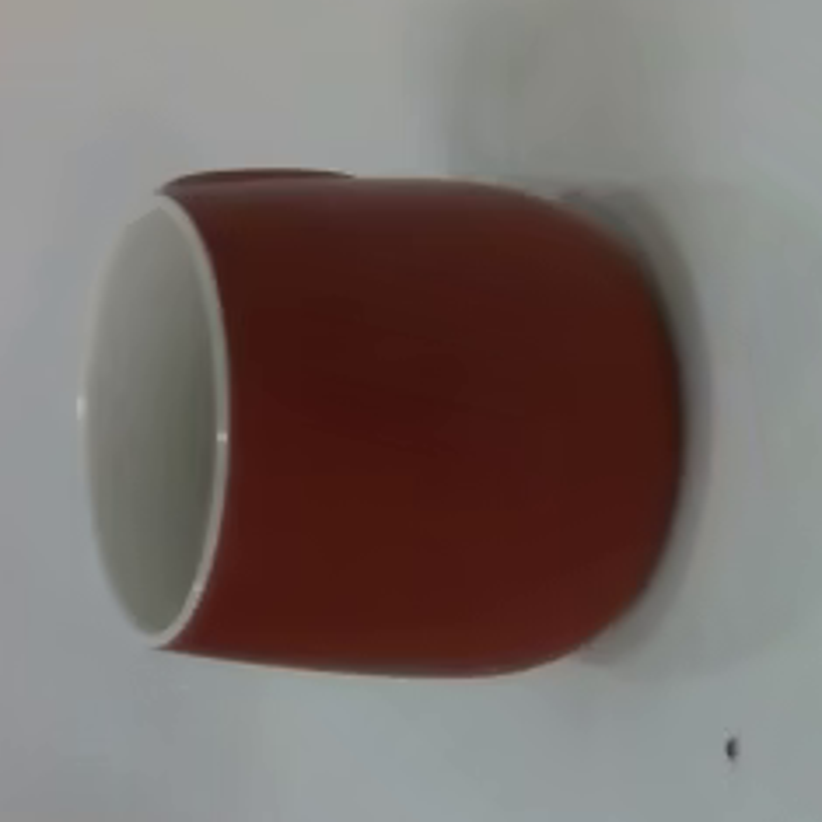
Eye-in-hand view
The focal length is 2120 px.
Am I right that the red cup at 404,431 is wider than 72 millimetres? Yes.
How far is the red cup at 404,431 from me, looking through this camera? ~35.4 centimetres.
